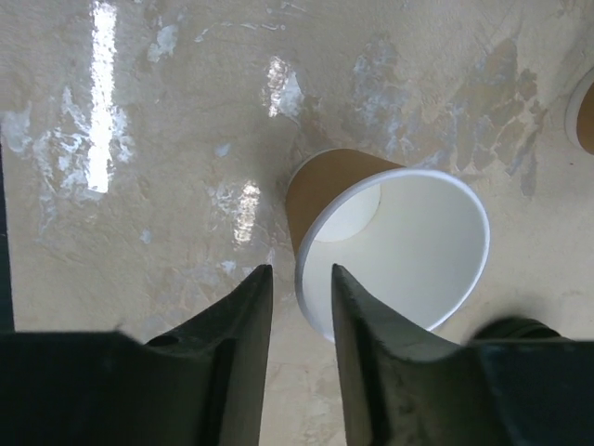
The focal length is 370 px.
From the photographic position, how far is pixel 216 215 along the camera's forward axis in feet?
0.733

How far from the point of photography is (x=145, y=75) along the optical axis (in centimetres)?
18.3

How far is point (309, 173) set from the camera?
20.0 centimetres

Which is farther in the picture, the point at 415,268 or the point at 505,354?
the point at 415,268

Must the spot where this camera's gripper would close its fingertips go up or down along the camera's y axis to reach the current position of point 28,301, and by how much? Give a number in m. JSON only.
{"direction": "down", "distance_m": 0.026}

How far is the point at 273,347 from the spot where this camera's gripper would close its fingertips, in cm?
14.9

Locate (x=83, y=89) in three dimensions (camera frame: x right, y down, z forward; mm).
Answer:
(-110, -69, 180)

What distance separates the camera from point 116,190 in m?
0.204

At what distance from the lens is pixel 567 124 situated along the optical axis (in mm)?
252

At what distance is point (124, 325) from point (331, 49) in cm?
21.5

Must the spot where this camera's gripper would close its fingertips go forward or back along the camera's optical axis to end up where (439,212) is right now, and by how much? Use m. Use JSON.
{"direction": "forward", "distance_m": 0.022}

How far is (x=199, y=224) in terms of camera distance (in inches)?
8.79

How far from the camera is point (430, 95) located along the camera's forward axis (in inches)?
8.77

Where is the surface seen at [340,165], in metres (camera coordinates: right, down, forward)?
(0.017, -0.030, 0.175)

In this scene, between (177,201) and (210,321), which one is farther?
(177,201)

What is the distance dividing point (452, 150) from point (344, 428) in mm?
201

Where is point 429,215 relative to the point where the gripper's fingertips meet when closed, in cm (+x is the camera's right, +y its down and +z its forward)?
(6.3, -2.5, 3.1)

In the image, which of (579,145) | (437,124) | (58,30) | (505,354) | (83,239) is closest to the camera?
(505,354)

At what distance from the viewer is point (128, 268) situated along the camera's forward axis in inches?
8.84

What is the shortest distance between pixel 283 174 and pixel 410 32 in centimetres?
10.8

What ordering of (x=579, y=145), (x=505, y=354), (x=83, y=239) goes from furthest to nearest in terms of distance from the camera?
1. (x=579, y=145)
2. (x=83, y=239)
3. (x=505, y=354)

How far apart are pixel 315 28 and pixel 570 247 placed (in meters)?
0.278

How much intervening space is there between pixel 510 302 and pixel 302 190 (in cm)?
24.0

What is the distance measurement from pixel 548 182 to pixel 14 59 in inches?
13.37

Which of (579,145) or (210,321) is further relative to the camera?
(579,145)

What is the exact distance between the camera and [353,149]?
22.5 cm

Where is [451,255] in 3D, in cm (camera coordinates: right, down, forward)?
(7.0, 1.2, 17.3)
